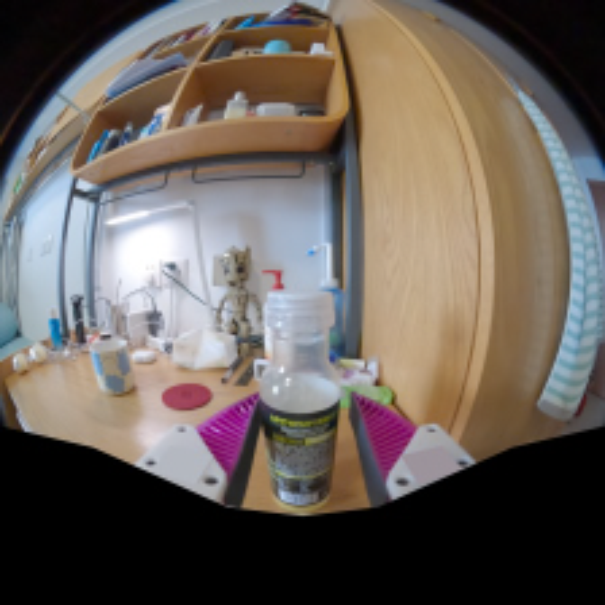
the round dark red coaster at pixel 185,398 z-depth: 32.1 cm
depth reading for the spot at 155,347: 53.8 cm
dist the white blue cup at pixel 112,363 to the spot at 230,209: 53.5 cm
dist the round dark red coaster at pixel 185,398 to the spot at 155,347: 30.4 cm
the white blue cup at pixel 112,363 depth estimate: 27.4 cm
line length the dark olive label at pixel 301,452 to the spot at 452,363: 18.6 cm
